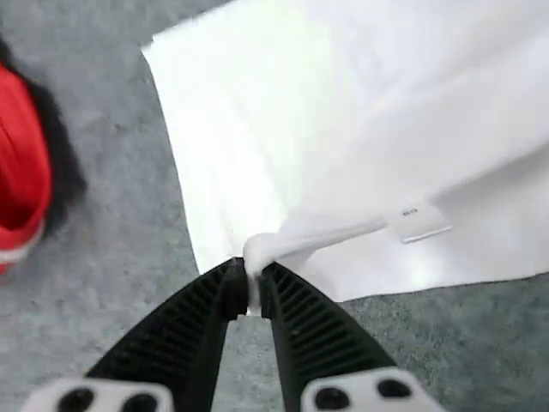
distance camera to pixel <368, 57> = 16.3cm
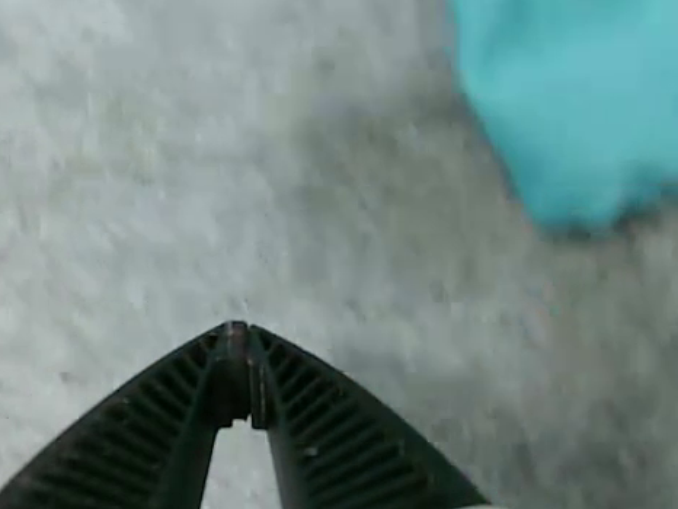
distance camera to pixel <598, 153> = 15.1cm
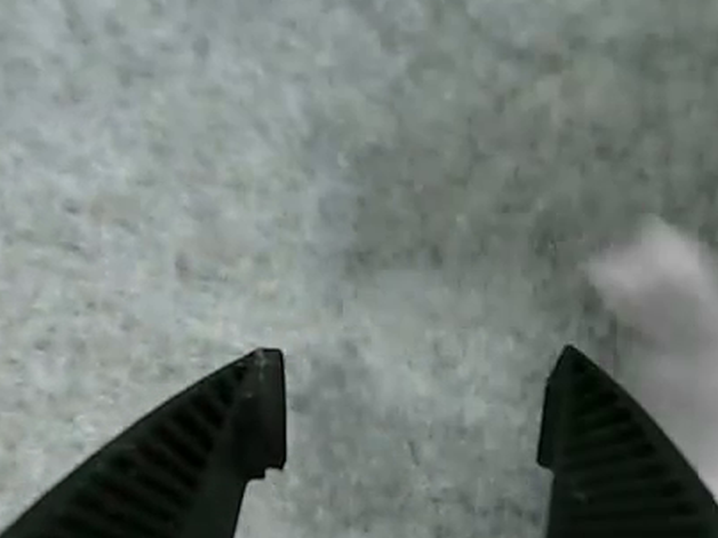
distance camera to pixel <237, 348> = 14.4cm
